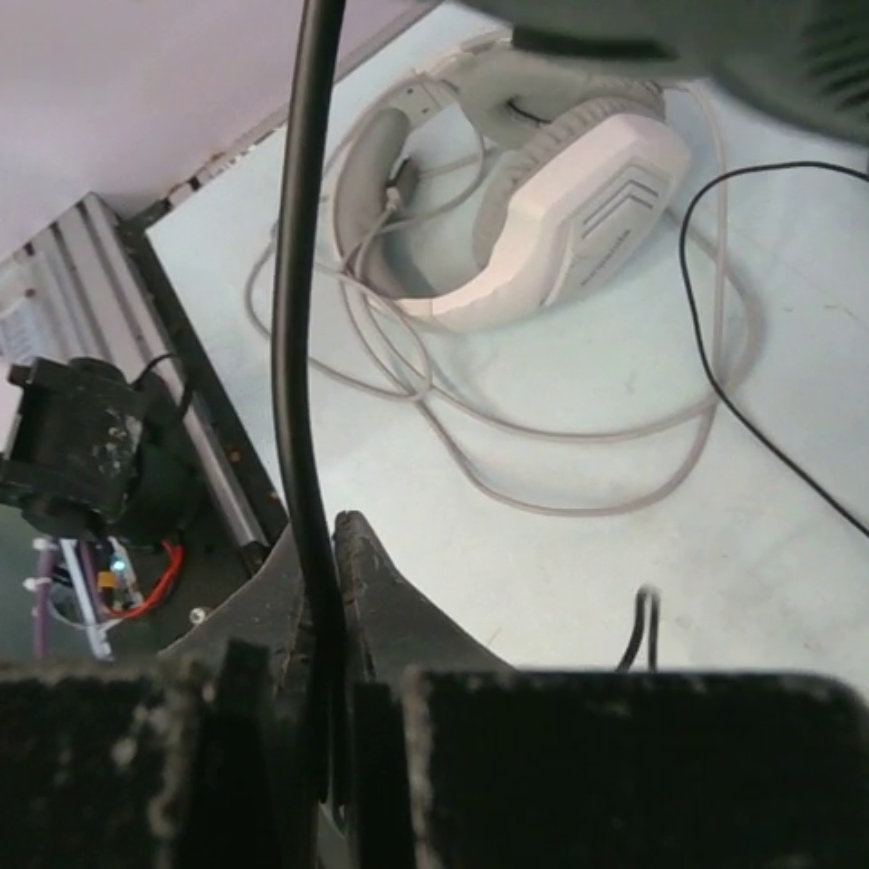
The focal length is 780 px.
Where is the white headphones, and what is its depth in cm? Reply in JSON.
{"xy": [589, 172], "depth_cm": 37.0}
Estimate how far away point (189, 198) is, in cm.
64.9
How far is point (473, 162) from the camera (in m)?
0.52
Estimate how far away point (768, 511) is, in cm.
37.4
